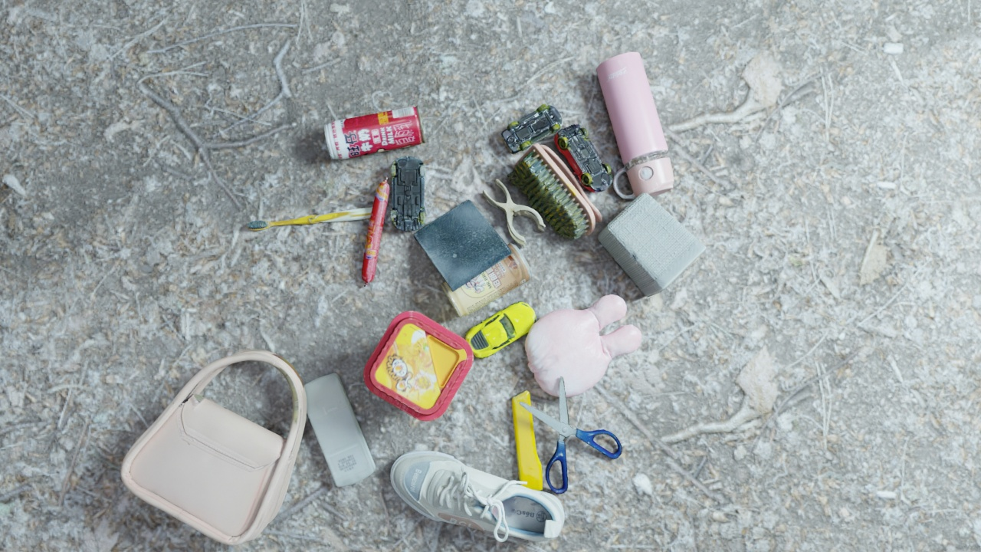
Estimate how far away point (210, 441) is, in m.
0.874
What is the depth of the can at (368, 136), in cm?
97.8
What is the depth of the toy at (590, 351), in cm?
97.1
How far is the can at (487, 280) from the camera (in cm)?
96.8
